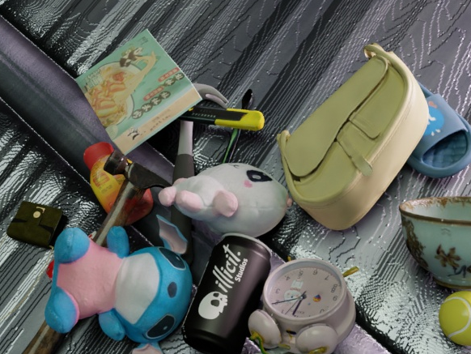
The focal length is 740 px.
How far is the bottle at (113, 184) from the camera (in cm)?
108.6
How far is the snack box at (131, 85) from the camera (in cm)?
113.4
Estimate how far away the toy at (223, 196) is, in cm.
98.1
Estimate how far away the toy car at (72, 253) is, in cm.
104.4
